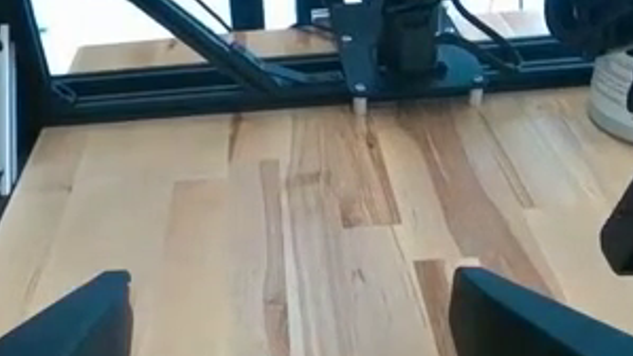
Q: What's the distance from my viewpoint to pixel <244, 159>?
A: About 58.6 cm
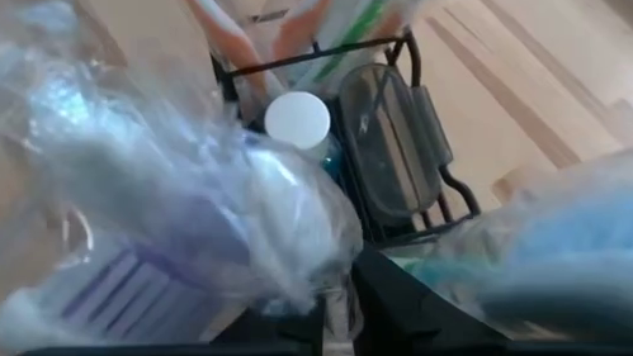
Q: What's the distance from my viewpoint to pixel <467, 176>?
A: About 22.8 cm
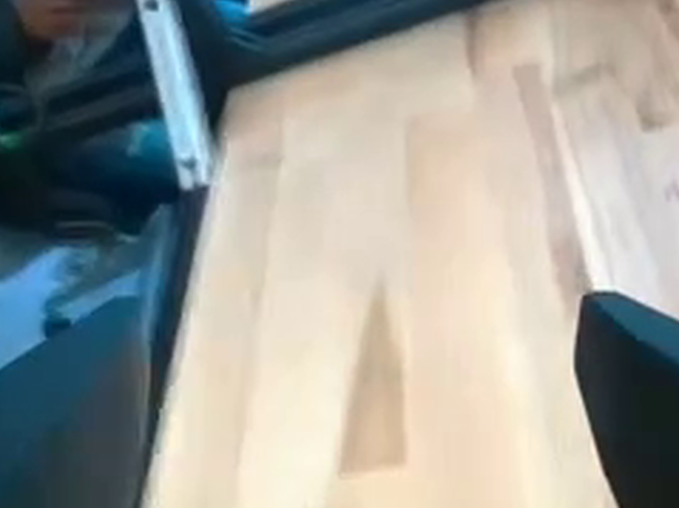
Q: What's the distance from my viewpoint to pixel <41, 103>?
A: About 76.3 cm
